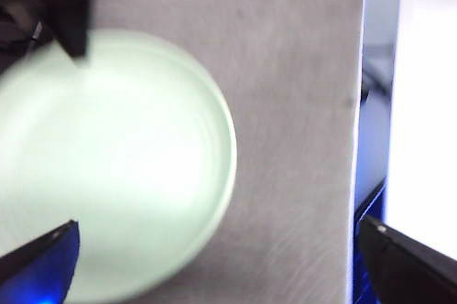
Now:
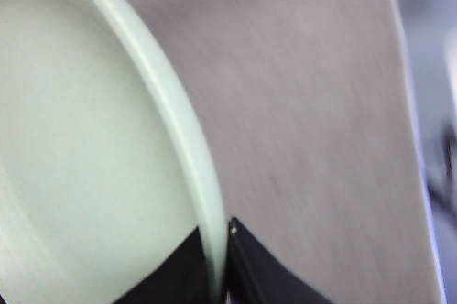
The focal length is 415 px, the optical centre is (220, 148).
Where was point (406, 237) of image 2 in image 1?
[342, 72]
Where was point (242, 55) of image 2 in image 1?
out of view
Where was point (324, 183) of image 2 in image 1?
[284, 28]
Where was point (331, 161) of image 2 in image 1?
[293, 11]
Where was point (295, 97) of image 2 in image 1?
out of view
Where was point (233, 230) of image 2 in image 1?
on the gripper
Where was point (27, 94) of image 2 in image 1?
out of view
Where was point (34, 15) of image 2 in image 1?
out of view
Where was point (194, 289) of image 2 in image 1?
on the gripper
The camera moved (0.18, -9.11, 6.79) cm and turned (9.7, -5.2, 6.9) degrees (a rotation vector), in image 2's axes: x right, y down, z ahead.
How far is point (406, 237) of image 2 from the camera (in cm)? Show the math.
Match in image 1: (342, 72)
Lens distortion: small
With the camera's turn undone = (342, 72) rotated by (-9.7, 5.2, -6.9) degrees = (375, 125)
Shift in y = 125 - 237 = -112 px
Pixels from centre = 125 - 148 = -23 px
Depth = (focal length * move down - pixels from centre * move ahead) / shift = (415 * (-9.11) - (-23) * 6.79) / (-112) = (-3780.65 - (-156.17)) / (-112) = -3624.48 / (-112) = 32.4 cm
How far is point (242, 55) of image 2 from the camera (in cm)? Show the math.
Match in image 1: out of view, so can't triangulate
Depth ~ 48.7 cm
